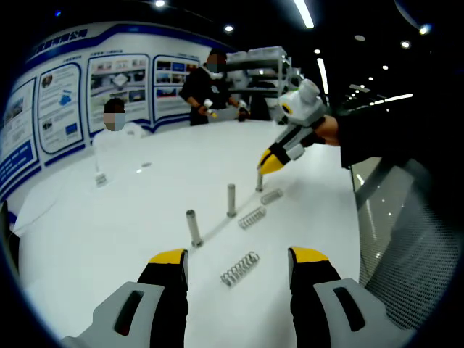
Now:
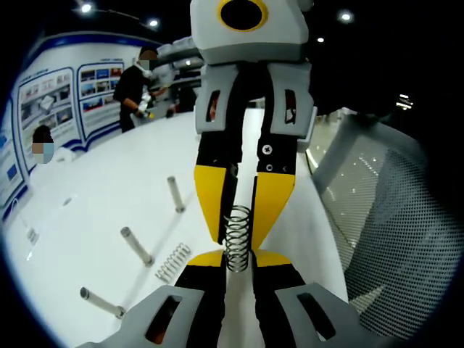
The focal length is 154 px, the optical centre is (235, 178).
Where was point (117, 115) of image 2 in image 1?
[189, 108]
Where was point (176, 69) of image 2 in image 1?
[249, 76]
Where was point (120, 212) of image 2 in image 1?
[207, 182]
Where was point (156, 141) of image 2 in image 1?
[233, 139]
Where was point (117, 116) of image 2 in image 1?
[189, 108]
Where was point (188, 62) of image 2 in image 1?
[261, 72]
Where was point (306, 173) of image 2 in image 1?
[350, 189]
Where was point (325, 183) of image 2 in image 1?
[363, 199]
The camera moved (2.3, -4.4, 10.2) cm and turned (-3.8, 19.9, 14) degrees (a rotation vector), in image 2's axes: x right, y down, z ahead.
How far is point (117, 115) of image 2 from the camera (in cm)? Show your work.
Same point in image 1: (189, 108)
Lens distortion: too large to triangulate
Depth by eye: about 167.9 cm
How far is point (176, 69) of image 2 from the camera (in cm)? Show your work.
Same point in image 1: (249, 76)
Lens distortion: too large to triangulate
Depth by eye: about 249.7 cm
